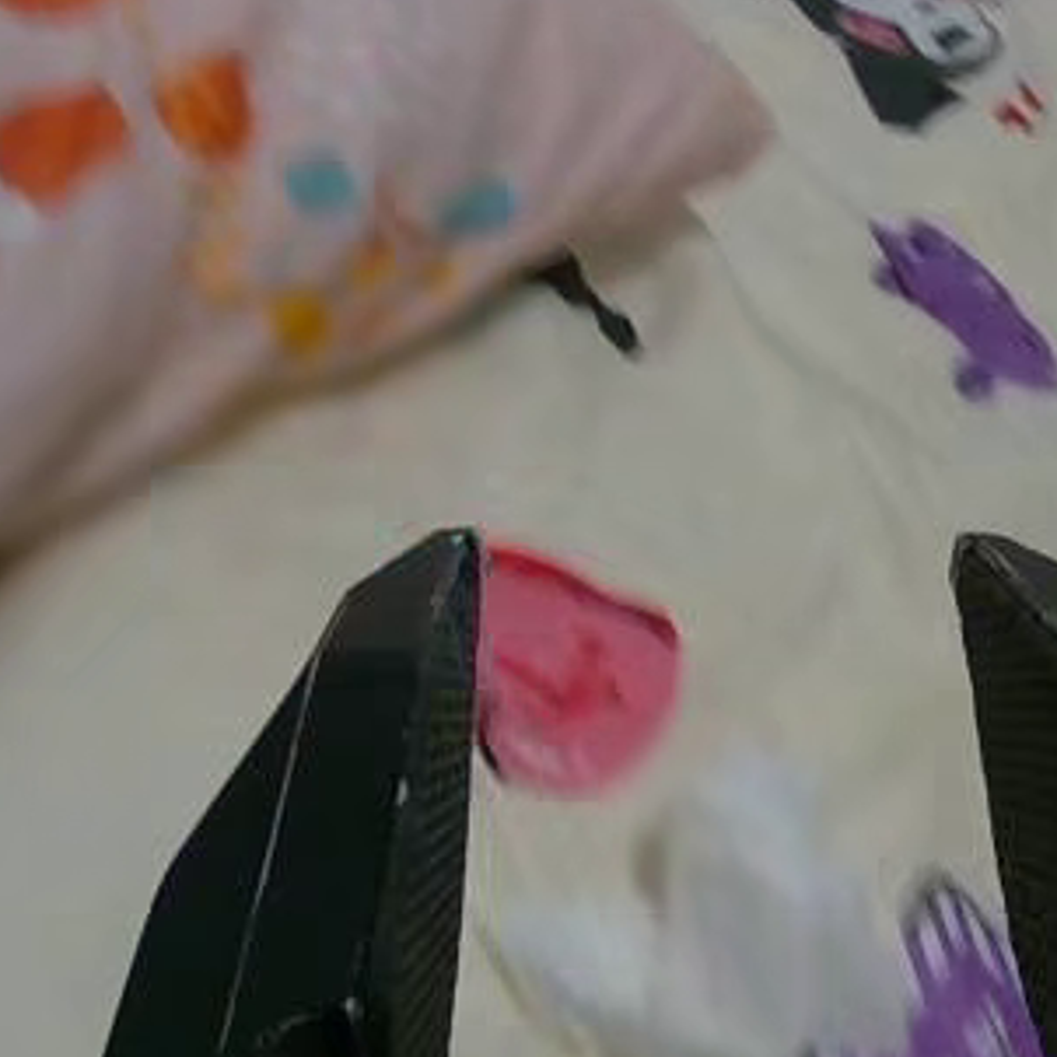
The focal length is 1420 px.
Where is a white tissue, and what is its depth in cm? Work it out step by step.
Location: (757, 967)
Opposite edges: (604, 1052), (853, 877)
Span in the image = sqrt((853 - 604)**2 + (1052 - 877)**2) = 304 px
Actual span ~ 6.2 cm
Distance = focal length * actual span / span in the image = 1420 * 6.2 / 304 = 29.0 cm
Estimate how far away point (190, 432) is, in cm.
33.1
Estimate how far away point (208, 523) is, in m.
0.335
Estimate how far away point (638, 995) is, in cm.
26.9
